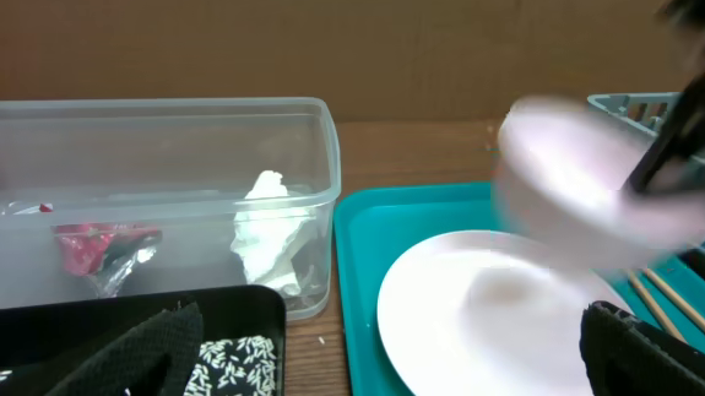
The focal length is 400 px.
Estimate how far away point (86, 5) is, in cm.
48.7
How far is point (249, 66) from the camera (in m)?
0.555
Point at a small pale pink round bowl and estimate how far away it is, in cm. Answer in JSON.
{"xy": [565, 133], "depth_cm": 27.9}
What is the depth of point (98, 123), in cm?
36.2
